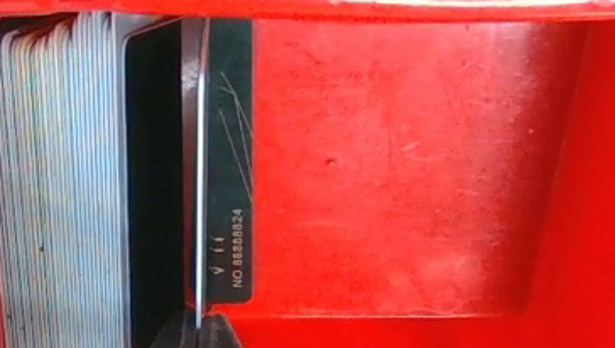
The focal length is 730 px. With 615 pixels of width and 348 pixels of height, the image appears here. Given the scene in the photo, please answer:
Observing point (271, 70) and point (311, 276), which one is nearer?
point (271, 70)

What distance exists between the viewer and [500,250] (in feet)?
0.72

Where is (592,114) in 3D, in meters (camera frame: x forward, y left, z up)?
(0.199, -0.072, 0.015)

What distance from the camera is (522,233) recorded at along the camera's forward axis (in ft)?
0.72

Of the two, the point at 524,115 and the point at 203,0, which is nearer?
the point at 203,0

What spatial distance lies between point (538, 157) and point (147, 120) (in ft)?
0.38

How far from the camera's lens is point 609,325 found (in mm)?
192

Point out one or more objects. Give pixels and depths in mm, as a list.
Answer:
- dark credit card [228, 169]: 196 mm
- red bin [504, 152]: 210 mm

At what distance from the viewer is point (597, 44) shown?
19.7cm

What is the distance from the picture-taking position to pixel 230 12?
0.363 ft

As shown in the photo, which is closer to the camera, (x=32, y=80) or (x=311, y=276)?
(x=32, y=80)

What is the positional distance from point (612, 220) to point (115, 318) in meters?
0.12

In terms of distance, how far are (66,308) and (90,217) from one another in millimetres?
22

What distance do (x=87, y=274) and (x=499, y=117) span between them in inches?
4.69

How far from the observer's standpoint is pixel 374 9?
0.11 metres

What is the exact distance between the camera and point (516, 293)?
8.90 inches

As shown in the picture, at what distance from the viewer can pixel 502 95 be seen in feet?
0.67

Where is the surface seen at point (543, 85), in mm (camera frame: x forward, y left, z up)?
(204, -61, 23)
